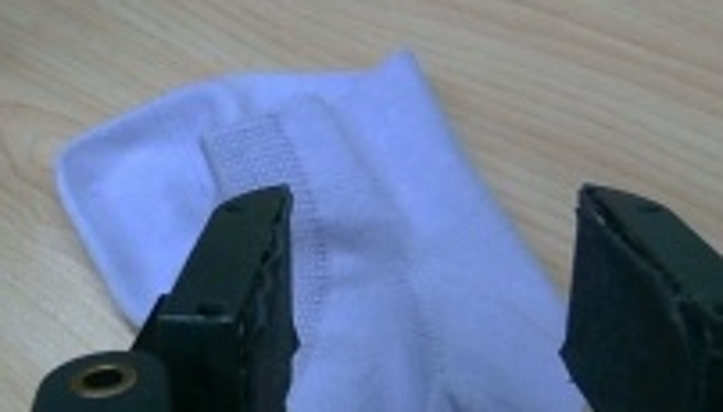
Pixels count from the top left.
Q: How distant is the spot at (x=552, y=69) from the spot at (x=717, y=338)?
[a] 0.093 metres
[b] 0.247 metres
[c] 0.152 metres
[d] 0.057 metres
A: [c]
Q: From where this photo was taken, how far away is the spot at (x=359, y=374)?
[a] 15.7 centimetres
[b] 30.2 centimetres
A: [a]
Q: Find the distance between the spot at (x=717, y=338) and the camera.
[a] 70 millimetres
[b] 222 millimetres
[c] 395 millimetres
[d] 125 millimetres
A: [a]
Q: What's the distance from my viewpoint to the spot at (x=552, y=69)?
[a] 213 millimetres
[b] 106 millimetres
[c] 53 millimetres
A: [a]
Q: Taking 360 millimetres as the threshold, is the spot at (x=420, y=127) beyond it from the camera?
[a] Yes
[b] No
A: [b]
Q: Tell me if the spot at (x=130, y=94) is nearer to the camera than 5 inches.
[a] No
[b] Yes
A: [a]
